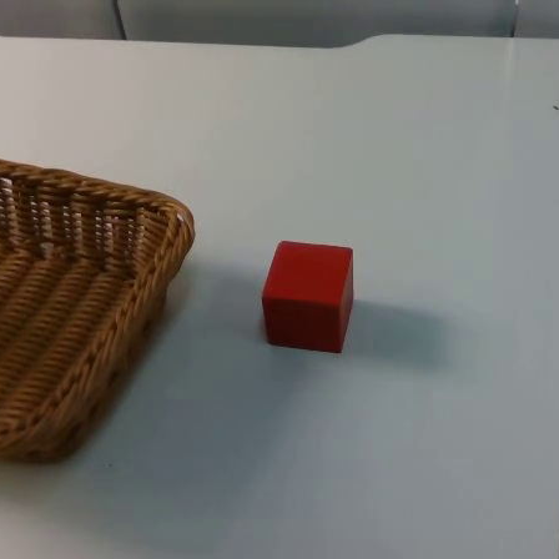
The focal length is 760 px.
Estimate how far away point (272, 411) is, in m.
0.47
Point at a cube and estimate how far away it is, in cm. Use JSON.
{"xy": [310, 296], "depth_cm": 46.0}
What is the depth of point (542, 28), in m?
0.76
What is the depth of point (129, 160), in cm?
62.9
